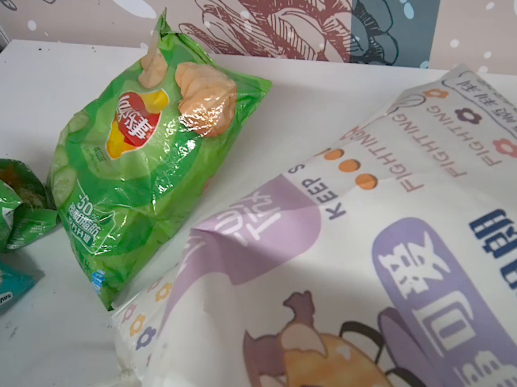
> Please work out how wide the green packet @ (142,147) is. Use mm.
186 mm.
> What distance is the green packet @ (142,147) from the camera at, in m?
0.311 m.
